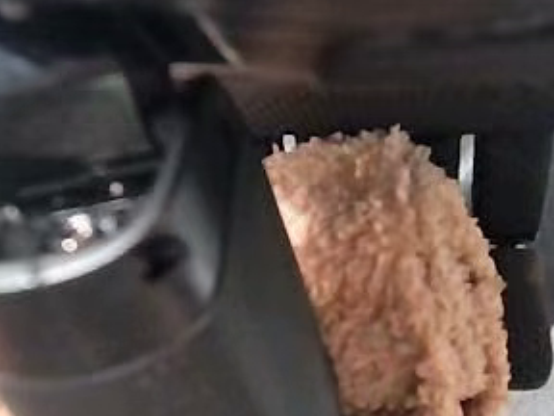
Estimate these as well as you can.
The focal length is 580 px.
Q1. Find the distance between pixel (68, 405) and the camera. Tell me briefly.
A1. Looking through the camera, pixel (68, 405) is about 65 mm away.

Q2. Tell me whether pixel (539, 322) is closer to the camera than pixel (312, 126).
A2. no

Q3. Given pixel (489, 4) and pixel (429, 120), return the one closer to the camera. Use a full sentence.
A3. Looking at pixel (489, 4) and pixel (429, 120), what sits nearer the lens is pixel (489, 4).

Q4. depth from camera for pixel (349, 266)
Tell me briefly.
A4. The photo places pixel (349, 266) at a depth of 86 mm.

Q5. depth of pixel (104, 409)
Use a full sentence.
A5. The estimated depth of pixel (104, 409) from the camera is 65 mm.

